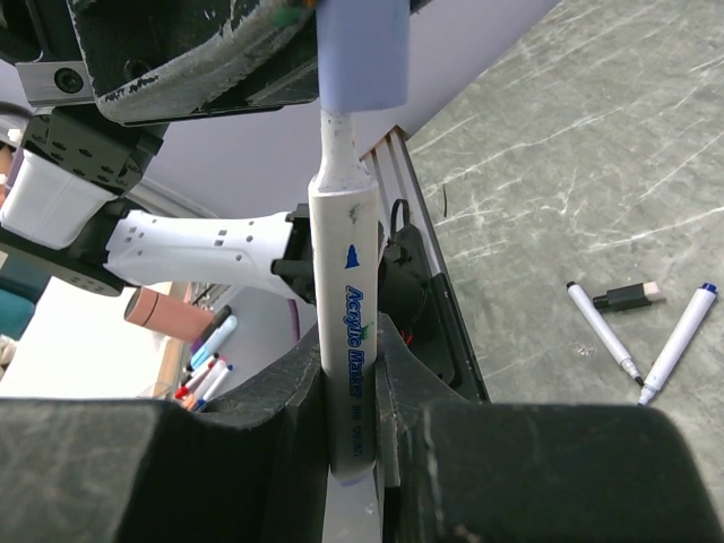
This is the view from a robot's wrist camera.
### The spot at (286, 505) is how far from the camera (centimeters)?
6.7

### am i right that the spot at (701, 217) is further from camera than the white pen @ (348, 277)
Yes.

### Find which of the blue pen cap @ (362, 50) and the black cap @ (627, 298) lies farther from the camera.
black cap

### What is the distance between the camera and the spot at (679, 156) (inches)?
12.5

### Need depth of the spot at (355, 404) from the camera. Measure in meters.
0.107

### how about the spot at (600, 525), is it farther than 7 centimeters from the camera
No.

